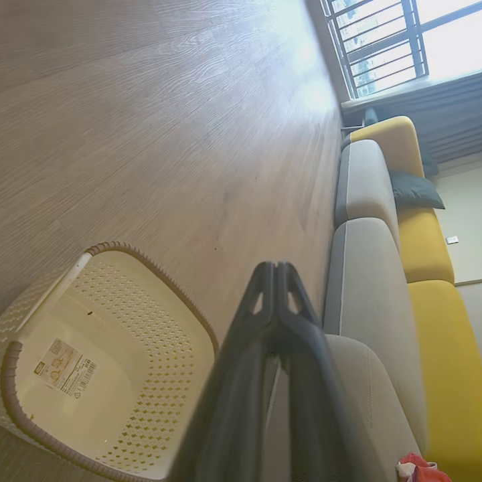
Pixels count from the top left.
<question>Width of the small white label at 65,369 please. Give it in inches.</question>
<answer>3</answer>
